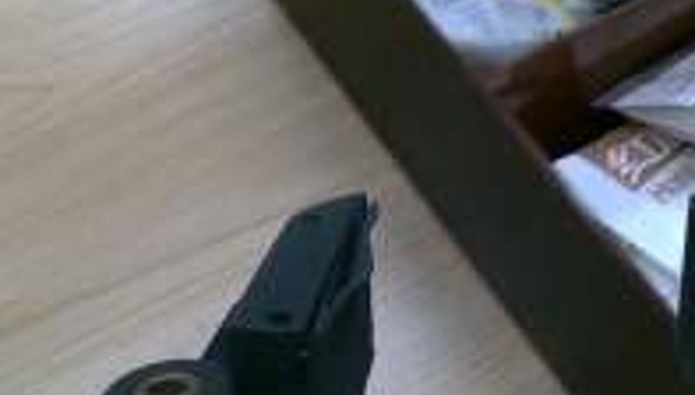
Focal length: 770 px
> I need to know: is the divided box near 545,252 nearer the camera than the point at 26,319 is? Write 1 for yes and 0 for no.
1
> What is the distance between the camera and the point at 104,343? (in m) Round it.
0.19 metres
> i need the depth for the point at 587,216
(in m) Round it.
0.13 metres
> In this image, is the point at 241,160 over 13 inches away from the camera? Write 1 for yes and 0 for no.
0
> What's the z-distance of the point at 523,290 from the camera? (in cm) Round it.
17 centimetres
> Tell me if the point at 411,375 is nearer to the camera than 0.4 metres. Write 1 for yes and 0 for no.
1
